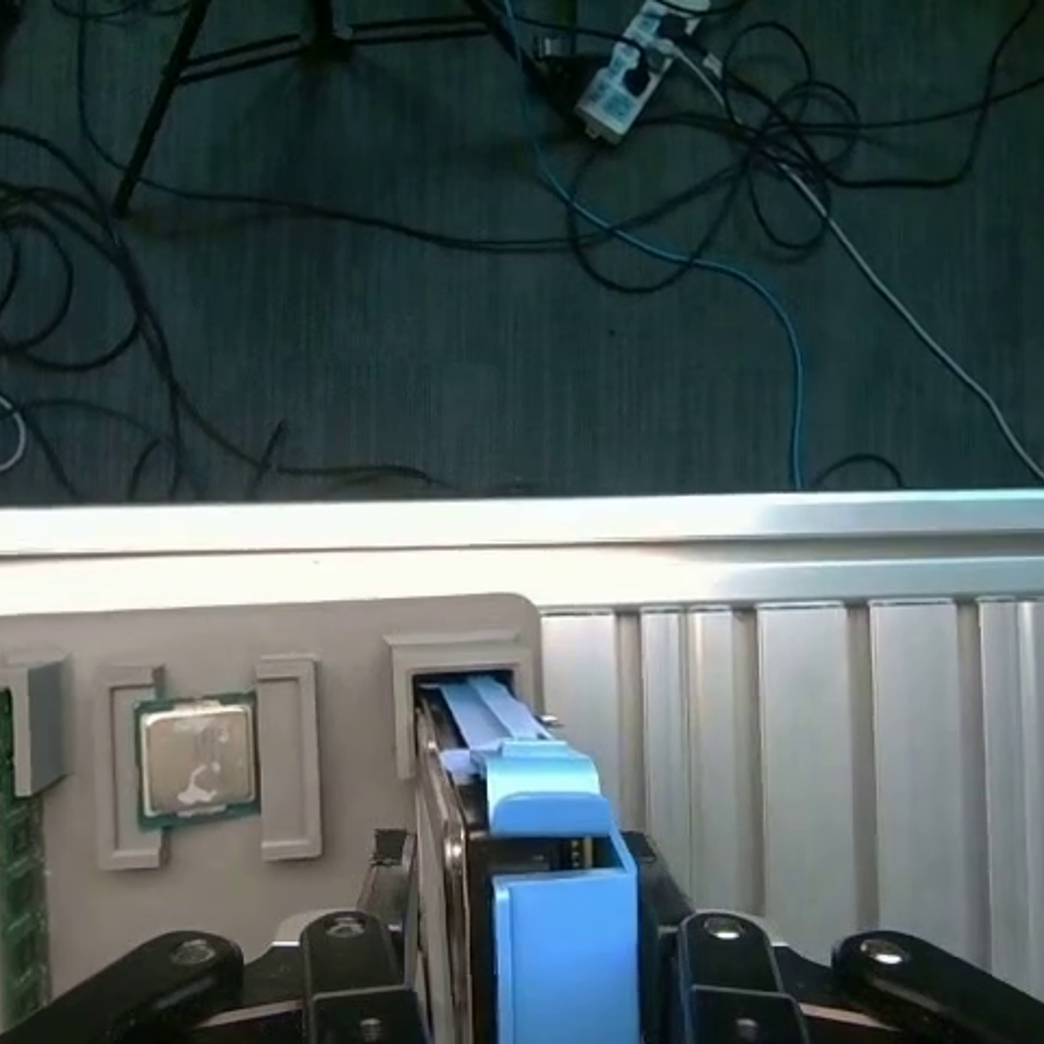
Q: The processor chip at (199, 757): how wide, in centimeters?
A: 3.4 centimeters wide.
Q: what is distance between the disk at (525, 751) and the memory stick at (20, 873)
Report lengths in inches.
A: Estimated: 7.2 inches.
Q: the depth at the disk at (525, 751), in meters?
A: The depth is 0.141 meters.
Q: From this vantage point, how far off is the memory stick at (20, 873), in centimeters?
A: The camera is 24.5 centimeters from the memory stick at (20, 873).
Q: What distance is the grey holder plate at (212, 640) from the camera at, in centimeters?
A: Estimated at 26.7 centimeters.
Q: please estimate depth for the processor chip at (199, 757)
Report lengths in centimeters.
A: Looks like 25.7 centimeters.
